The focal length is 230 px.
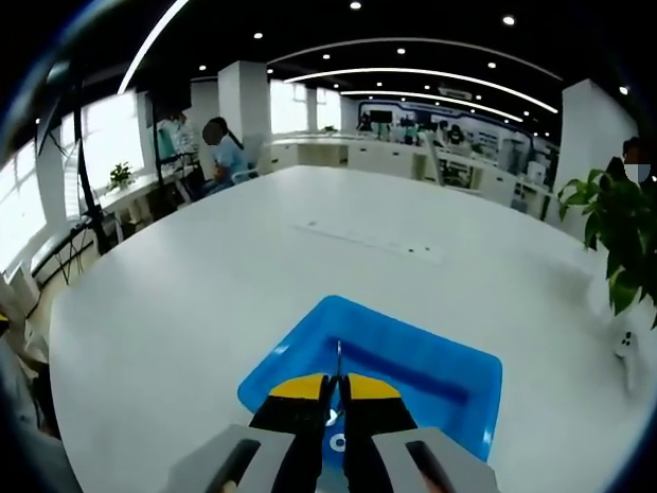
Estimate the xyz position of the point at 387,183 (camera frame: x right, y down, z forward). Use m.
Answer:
(0.202, -0.219, 0.740)

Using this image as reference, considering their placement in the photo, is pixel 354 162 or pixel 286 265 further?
pixel 354 162

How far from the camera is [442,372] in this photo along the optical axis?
0.157 m

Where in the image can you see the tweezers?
[339, 355]

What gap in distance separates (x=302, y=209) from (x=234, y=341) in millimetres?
374

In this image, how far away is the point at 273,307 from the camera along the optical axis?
257 mm

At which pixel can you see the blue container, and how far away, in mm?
(437, 366), 158 mm

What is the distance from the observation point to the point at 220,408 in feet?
0.471

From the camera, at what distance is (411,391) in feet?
0.519

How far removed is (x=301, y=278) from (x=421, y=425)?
0.768 feet

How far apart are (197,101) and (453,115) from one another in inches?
217.96

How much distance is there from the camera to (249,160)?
1886mm

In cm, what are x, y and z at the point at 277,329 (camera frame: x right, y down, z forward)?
(-5.7, 9.0, 22.9)

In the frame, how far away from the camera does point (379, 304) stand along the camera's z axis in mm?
259

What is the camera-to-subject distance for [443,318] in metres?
0.233

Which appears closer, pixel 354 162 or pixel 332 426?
pixel 332 426

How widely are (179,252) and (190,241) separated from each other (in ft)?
0.151

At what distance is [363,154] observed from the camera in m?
2.369

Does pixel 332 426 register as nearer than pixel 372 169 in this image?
Yes
